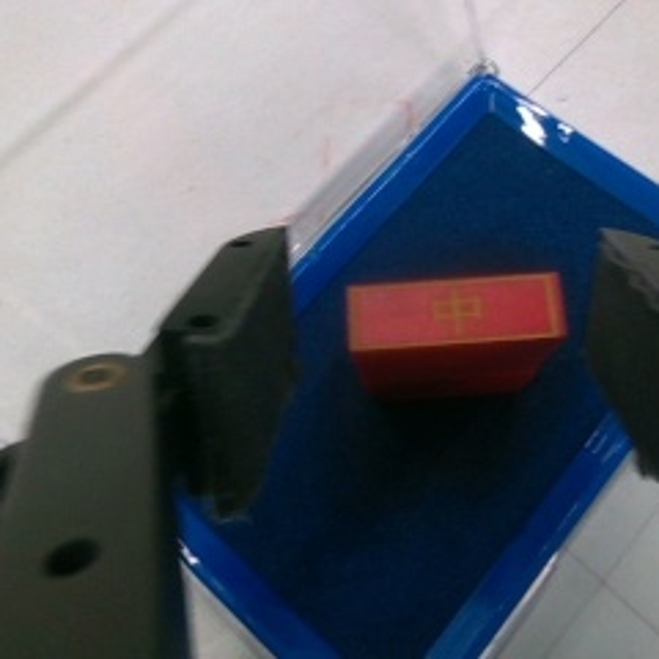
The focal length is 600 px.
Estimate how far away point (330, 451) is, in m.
0.127
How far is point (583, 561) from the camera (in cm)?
13.1
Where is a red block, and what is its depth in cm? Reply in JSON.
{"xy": [451, 330], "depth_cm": 9.2}
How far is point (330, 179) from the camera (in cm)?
16.2
